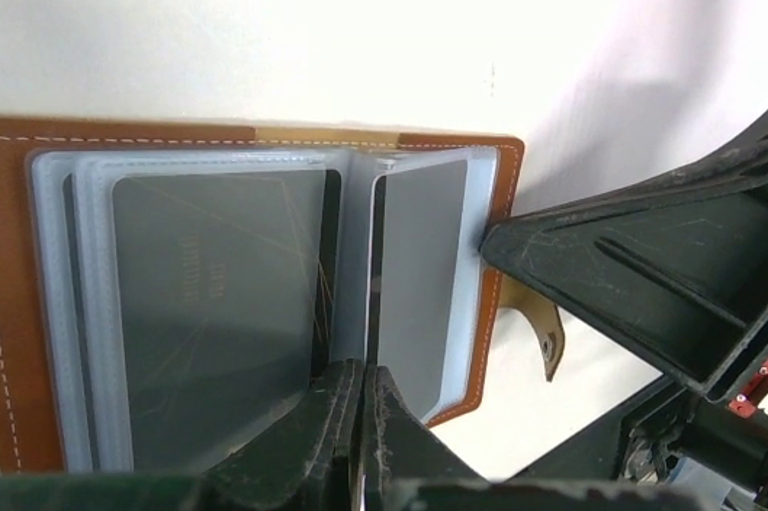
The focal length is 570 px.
The TCP must translate sideways to align with the card holder located at (21, 307), by 6.7 cm to the left.
